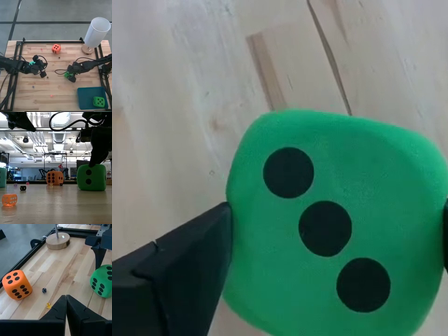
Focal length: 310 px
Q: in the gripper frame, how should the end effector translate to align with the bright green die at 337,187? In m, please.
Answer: 0.002 to the left; 0.015 up
